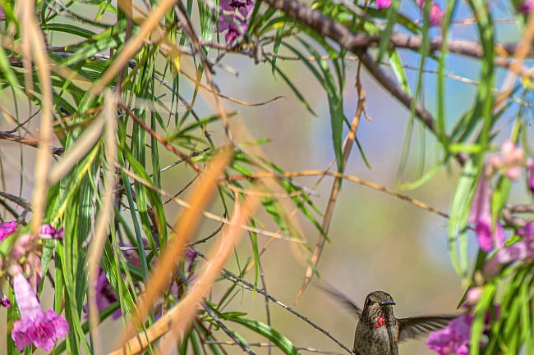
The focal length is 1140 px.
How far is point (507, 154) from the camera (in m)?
0.519
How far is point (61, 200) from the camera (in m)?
0.628
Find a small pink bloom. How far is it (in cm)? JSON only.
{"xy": [35, 320], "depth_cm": 61.0}
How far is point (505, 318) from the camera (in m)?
0.553
